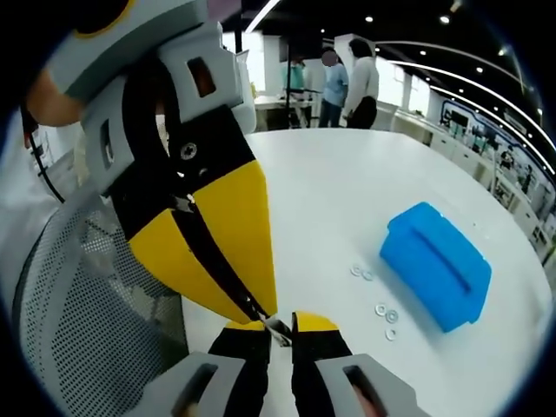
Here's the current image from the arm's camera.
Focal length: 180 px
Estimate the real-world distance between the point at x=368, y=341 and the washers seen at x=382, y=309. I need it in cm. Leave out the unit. 4.2
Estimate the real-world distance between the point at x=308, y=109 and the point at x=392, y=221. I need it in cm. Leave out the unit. 235.3
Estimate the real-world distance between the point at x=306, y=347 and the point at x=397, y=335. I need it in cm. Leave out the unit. 15.2
